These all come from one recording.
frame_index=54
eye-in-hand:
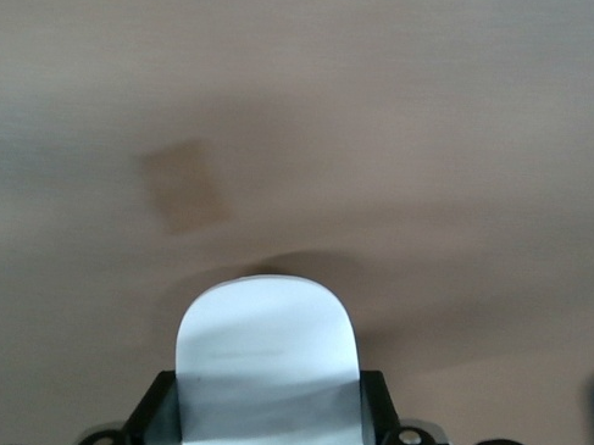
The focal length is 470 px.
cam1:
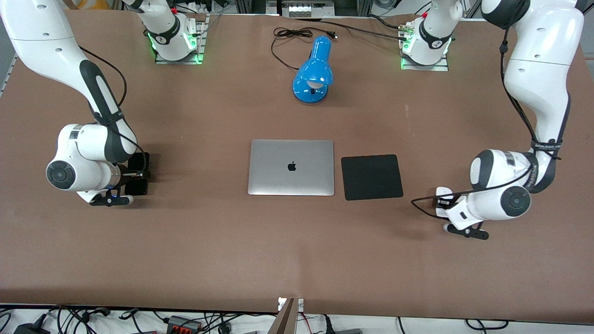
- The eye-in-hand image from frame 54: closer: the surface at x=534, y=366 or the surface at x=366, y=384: The surface at x=366, y=384
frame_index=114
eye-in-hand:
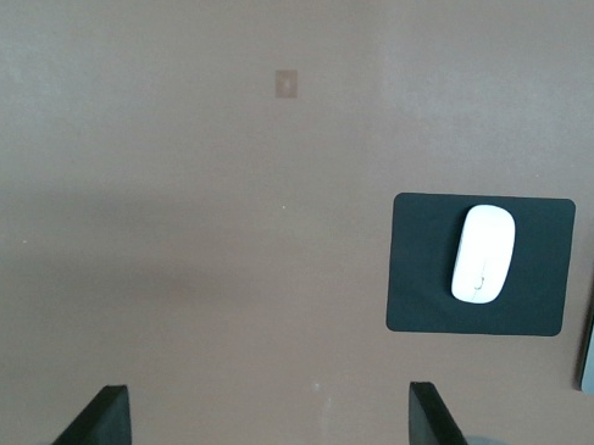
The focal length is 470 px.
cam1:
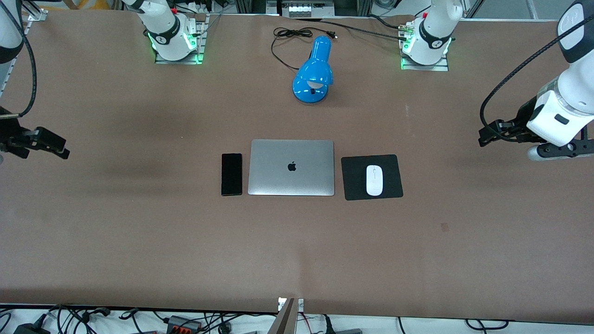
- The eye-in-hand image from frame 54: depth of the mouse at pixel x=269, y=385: 6.0 inches
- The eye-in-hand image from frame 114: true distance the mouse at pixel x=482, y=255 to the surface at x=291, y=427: 12.0 inches
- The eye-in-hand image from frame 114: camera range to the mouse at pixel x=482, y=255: 20.7 inches
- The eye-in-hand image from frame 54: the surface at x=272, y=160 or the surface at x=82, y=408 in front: The surface at x=272, y=160
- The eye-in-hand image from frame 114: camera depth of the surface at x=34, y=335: 22.1 inches
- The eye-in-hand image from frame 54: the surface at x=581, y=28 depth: 5.8 inches
